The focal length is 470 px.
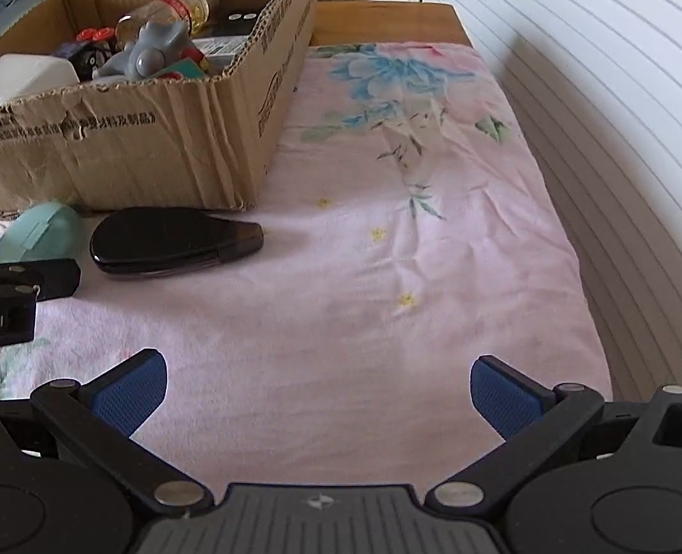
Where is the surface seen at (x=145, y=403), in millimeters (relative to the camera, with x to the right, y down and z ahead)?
(-51, 34, 113)

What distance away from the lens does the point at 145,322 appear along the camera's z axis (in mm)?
193

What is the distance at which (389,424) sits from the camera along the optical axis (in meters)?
0.162

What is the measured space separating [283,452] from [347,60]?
0.273 m

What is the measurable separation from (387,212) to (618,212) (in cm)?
24.8

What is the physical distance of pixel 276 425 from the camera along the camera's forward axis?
0.541ft

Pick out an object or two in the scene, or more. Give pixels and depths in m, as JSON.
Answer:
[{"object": "pink sheet", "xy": [400, 256], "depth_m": 0.208}]

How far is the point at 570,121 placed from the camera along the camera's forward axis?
1.281 feet

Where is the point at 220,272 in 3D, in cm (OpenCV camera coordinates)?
(-5.4, -0.2, 20.8)

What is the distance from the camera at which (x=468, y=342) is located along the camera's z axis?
0.584 ft

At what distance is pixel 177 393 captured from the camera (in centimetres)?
17.3

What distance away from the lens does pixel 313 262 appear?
0.209m

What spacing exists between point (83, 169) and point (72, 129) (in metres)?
0.024

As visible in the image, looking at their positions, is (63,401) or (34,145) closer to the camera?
(63,401)

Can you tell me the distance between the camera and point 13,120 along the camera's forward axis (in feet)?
0.588

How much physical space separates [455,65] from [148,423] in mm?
300

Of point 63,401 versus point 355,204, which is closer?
point 63,401

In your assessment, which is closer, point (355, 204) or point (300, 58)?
point (355, 204)
